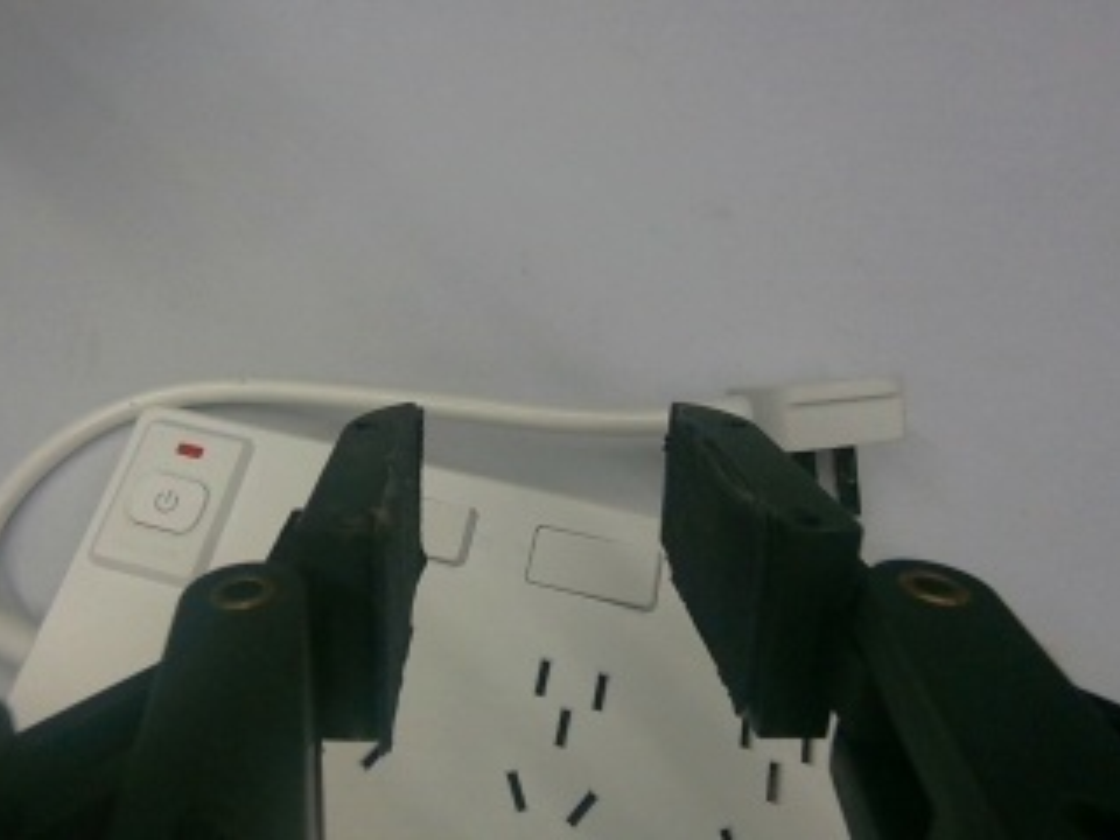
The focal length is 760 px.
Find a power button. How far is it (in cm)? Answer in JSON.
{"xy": [166, 502], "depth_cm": 18.5}
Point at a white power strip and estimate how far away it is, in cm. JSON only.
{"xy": [568, 729], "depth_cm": 16.2}
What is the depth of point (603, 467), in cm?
21.2
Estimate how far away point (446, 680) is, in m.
0.167
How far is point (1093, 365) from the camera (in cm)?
22.0
